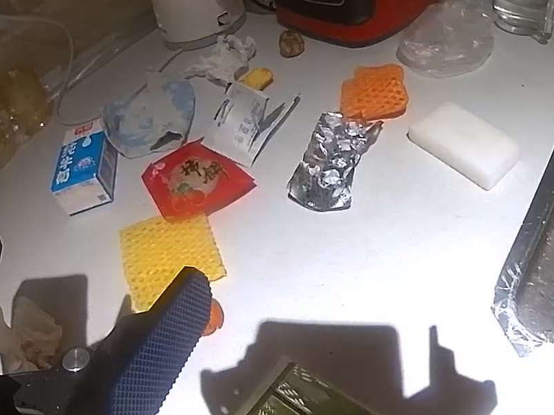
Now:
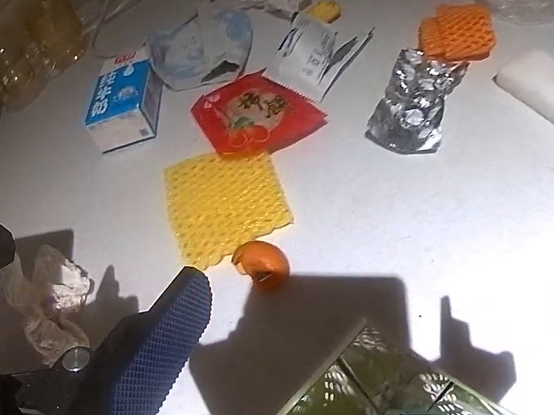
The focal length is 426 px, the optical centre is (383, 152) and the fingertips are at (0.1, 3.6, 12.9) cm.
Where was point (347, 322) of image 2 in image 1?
[272, 361]
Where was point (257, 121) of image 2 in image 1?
[196, 186]
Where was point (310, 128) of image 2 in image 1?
[241, 191]
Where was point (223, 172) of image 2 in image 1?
[168, 233]
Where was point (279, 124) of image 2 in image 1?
[214, 188]
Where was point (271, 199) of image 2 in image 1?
[207, 256]
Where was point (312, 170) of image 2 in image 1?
[243, 228]
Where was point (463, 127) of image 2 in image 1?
[376, 182]
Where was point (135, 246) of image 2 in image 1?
[97, 299]
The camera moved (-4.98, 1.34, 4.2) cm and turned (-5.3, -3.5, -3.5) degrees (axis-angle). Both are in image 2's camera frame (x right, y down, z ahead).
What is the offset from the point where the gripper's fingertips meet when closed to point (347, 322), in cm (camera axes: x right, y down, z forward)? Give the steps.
In image 1: (272, 361)
Lens distortion: too large to triangulate
Depth ≈ 25.1 cm
Right of the camera ≈ -2.2 cm
Down from the camera ≈ 10.6 cm
Offset = (right, down, depth) - fingertips = (-2.2, 10.6, 25.1) - (0.1, 3.6, 12.9) = (-2.3, 7.0, 12.2) cm
Between the fingers? no
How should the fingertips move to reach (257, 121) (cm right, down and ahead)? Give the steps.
In image 1: (196, 186)
Lens distortion: too large to triangulate
Depth ≈ 34.7 cm
Right of the camera ≈ -10.6 cm
Down from the camera ≈ -2.6 cm
Offset = (right, down, depth) - fingertips = (-10.6, -2.6, 34.7) - (0.1, 3.6, 12.9) = (-10.7, -6.2, 21.8) cm
Between the fingers? no
